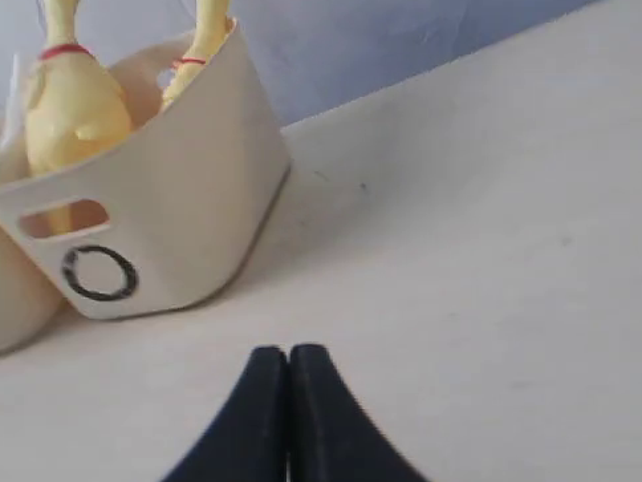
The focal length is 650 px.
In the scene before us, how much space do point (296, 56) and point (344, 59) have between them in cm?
5.9

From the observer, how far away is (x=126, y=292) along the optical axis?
49.9 centimetres

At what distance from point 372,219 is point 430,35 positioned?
14.48 inches

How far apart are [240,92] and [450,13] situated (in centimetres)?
35.2

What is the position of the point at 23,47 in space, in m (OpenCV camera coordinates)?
(-0.386, -0.251, 0.828)

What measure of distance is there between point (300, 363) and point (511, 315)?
29.0 cm

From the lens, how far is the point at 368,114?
0.65 meters

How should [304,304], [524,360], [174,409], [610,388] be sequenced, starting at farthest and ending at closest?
[304,304] > [174,409] > [524,360] > [610,388]

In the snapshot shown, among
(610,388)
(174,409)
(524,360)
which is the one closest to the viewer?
(610,388)

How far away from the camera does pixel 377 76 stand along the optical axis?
2.668 feet

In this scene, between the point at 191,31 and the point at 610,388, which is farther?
the point at 191,31

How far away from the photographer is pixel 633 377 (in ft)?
1.04

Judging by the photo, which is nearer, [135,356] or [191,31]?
[135,356]

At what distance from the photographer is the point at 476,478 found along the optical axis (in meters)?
0.31

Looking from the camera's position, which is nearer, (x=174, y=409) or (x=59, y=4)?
(x=174, y=409)

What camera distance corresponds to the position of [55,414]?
0.46 metres

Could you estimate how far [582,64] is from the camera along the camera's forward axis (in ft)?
1.83

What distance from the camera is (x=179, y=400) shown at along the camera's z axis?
0.42m

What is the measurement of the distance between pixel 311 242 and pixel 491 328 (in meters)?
0.18

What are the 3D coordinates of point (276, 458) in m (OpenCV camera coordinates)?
(-0.006, 0.028, 0.085)

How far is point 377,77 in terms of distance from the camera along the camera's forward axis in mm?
815

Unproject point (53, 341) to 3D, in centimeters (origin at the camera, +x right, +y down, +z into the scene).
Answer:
(-22.2, 8.4, 53.9)

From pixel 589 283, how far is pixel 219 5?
1.261ft
